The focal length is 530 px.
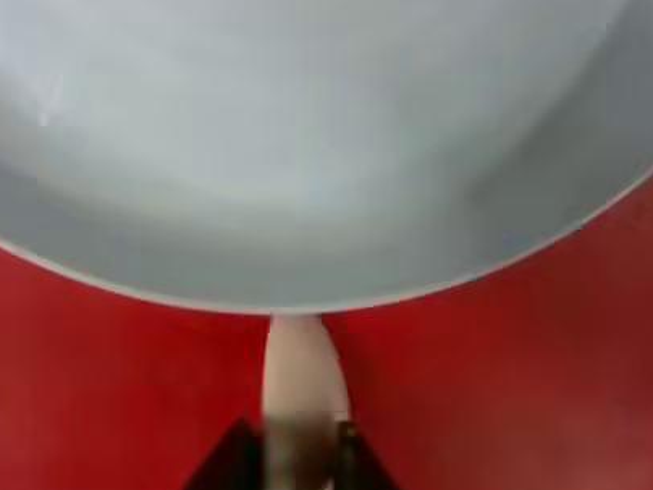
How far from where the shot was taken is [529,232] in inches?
3.55

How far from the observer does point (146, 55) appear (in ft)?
0.297

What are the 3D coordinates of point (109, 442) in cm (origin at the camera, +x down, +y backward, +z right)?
(4.2, -10.7, -4.6)

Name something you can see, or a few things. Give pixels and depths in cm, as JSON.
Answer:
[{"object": "white plastic utensil", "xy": [299, 374], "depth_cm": 9.6}]

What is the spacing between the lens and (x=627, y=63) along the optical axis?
9.7 cm

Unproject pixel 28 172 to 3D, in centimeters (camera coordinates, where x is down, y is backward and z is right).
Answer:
(-1.3, -8.8, -5.1)

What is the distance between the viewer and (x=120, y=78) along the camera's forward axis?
9.1 centimetres

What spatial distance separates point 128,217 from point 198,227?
0.012 meters

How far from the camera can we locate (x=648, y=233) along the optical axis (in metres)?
0.115

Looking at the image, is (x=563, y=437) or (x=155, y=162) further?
(x=563, y=437)

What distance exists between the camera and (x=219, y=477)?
73 millimetres

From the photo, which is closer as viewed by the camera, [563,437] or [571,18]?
[571,18]

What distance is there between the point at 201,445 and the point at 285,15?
87mm

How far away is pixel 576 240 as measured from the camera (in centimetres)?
11.3

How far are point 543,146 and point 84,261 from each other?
0.273ft

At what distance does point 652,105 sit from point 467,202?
3.5 centimetres

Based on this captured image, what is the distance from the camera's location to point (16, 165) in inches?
3.42
